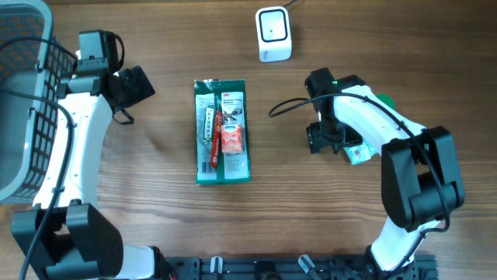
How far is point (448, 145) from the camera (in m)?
0.476
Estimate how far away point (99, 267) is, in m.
0.444
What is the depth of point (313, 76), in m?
0.754
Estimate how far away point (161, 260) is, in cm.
70.3
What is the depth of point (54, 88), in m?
0.542
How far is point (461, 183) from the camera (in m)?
0.483
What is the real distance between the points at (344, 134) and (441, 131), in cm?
30.9
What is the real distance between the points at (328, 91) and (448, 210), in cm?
28.1
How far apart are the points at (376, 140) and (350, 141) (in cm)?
26.1
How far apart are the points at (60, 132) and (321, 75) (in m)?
0.503
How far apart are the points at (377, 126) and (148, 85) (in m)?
0.463
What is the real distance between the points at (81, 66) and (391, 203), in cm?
53.1
